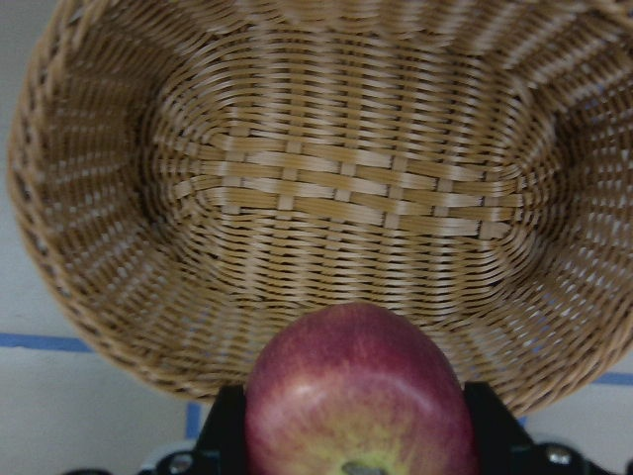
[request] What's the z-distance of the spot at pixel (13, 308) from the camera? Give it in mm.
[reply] 291 mm
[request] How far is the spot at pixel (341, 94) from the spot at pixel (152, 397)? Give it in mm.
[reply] 235 mm
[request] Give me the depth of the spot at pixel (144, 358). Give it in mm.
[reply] 234 mm
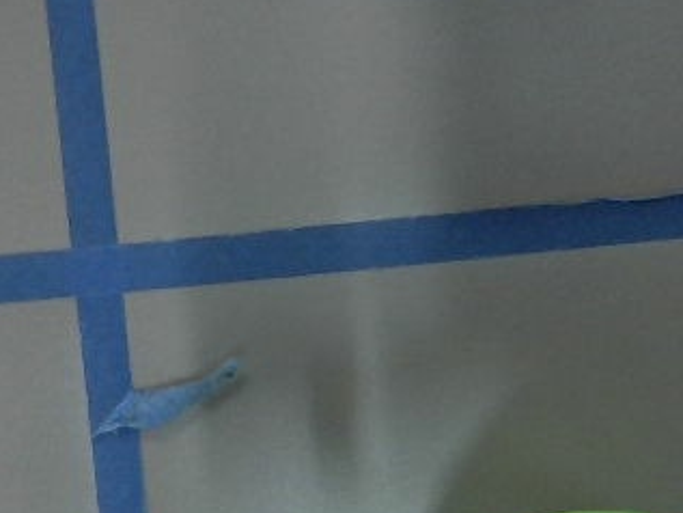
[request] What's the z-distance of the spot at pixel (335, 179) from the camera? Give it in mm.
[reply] 203 mm
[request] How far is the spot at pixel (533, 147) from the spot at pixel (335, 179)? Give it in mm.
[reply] 40 mm
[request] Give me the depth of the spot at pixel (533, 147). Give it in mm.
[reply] 197 mm
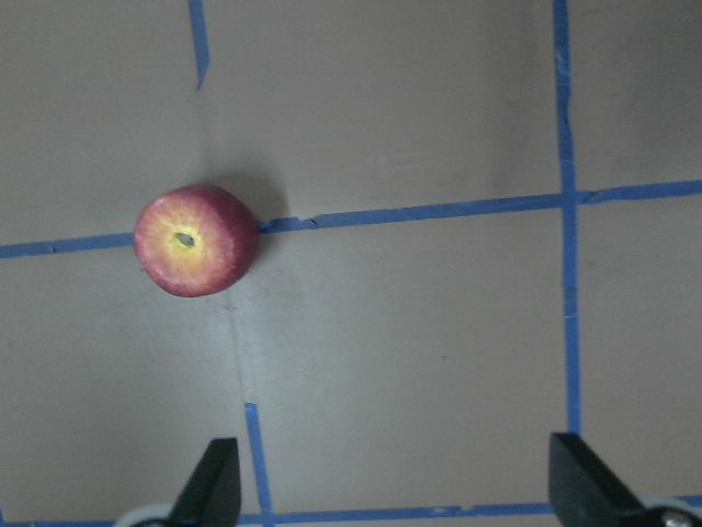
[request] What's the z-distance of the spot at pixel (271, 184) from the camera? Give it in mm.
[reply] 366 mm
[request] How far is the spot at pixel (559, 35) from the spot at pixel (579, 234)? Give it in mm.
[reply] 133 mm
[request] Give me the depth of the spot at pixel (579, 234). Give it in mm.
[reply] 357 mm
